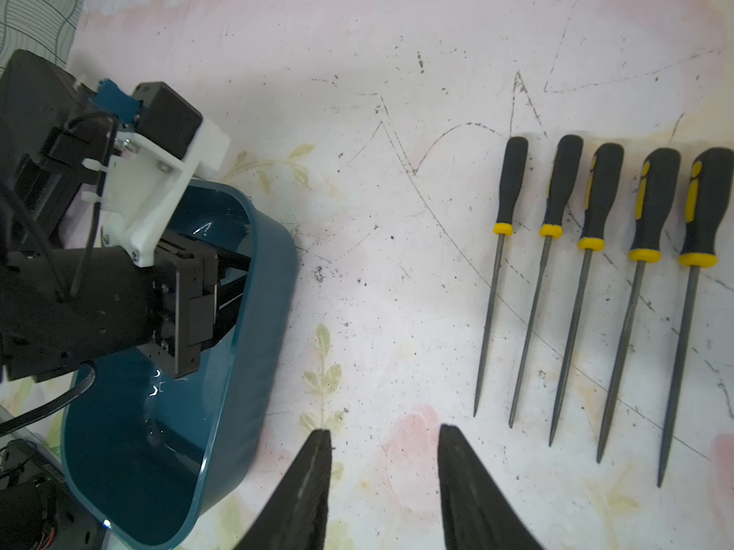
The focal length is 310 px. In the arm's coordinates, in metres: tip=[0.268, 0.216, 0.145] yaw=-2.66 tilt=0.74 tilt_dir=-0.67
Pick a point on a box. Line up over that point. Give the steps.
Box: pixel (251, 332)
Spot straight below the gripper: (447, 385)
Error right in the image ~ -0.126 m
Error up in the image ~ 0.032 m
Image right, in the arm's axes = (cos(yaw), sin(yaw)) = (cos(-2.66), sin(-2.66)) = (-0.886, -0.463)
Image up, in the arm's axes = (-sin(yaw), cos(yaw)) = (0.463, -0.886)
Move = error right * image right + error up * image up = -0.126 * (-0.886, -0.463) + 0.032 * (0.463, -0.886) = (0.126, 0.030) m
Goal = tip + move = (0.268, 0.216) + (0.126, 0.030) = (0.394, 0.246) m
Length of the move = sqrt(0.126**2 + 0.030**2) = 0.130 m
Lined up before moving (within 0.02 m)? 0.130 >= 0.02, so no
